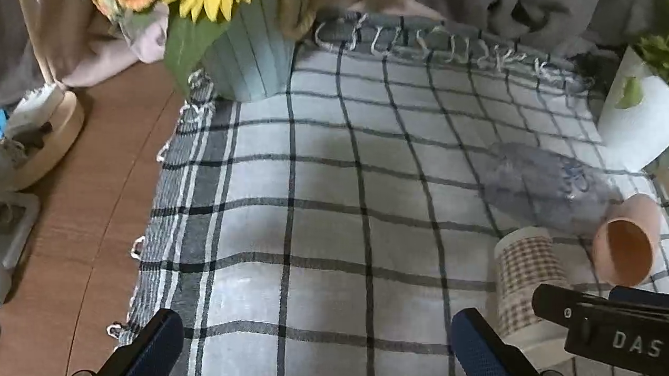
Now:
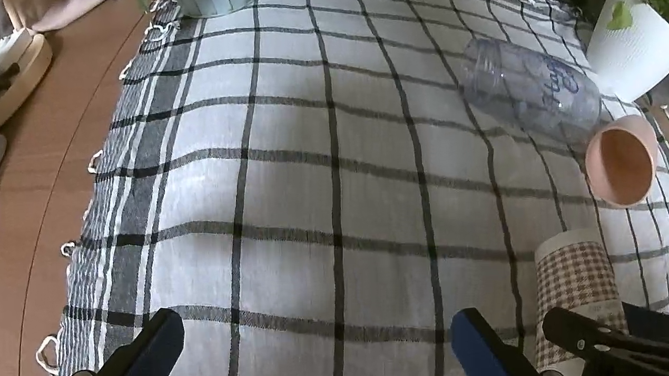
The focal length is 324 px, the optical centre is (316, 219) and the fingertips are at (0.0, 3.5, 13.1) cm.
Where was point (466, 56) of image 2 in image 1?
[488, 151]
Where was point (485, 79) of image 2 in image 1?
[505, 180]
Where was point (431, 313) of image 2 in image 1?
out of view
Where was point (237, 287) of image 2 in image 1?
out of view
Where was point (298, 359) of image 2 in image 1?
out of view
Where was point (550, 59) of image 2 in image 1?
[564, 140]
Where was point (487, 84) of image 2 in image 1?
[506, 184]
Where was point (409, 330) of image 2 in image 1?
out of view
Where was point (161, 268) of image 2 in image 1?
[211, 360]
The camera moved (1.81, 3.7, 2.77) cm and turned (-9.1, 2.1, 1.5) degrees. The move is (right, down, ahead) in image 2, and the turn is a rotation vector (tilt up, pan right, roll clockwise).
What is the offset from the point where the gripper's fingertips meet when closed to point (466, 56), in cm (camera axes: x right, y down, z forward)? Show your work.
Same point in image 1: (488, 151)
Lens distortion: too large to triangulate
Depth ~ 22.5 cm
Right of the camera ~ 12.5 cm
Down from the camera ~ -13.7 cm
Offset = (right, down, depth) - fingertips = (12.5, -13.7, 22.5) - (0.0, 3.5, 13.1) = (12.5, -17.2, 9.4) cm
Between the fingers? no
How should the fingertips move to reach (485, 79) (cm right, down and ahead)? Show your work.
Same point in image 1: (505, 180)
Lens distortion: too large to triangulate
Depth ~ 20.2 cm
Right of the camera ~ 12.6 cm
Down from the camera ~ -10.4 cm
Offset = (right, down, depth) - fingertips = (12.6, -10.4, 20.2) - (0.0, 3.5, 13.1) = (12.6, -13.9, 7.1) cm
Between the fingers? no
